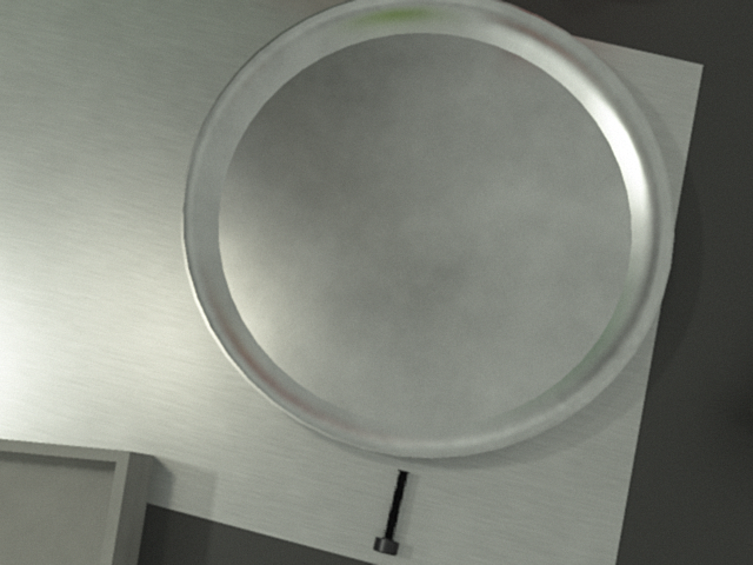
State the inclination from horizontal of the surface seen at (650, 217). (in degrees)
38
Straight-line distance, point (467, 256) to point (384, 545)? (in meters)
0.142
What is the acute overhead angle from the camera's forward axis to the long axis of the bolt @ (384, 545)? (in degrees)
14
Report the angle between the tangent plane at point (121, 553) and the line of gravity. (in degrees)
0
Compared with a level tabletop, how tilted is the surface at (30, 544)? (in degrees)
0
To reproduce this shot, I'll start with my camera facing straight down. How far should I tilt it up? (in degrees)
14
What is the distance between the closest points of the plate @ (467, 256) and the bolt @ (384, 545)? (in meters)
0.010
